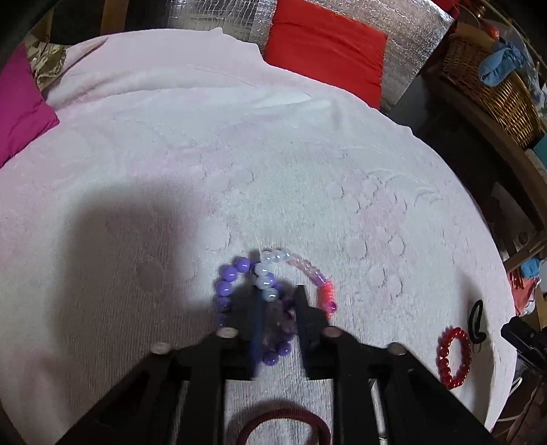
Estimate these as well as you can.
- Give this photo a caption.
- A gripper reaches toward beaded bracelets on a white cloth.
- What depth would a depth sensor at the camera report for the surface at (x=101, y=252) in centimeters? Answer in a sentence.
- Relative to the camera, the surface at (x=101, y=252) sits at a depth of 9.6 cm.
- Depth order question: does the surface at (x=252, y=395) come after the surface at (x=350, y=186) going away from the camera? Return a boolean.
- false
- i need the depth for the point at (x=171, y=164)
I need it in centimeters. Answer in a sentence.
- Relative to the camera, the point at (x=171, y=164) sits at a depth of 14.8 cm.
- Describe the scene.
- Dark gripper fingers reach over a surface covered with a white cloth, close to some purple, clear and pink beaded loops. A red beaded loop and a small black loop lie to the right. Red and magenta cushions and a wicker basket are in the background.
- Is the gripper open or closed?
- The gripper is open, with a gap between its dark fingers.
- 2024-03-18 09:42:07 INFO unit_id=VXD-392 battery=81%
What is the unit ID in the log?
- The unit ID is VXD-392.
